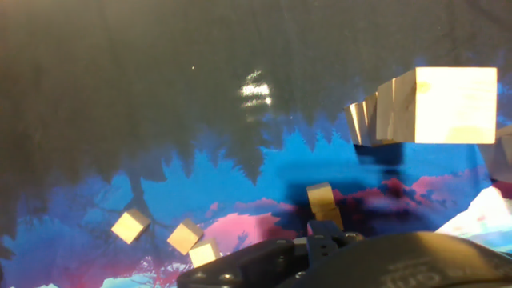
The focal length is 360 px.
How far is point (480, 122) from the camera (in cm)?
23.6
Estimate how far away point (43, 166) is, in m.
0.49
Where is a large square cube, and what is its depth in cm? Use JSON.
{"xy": [443, 97], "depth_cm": 23.7}
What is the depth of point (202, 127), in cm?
48.4
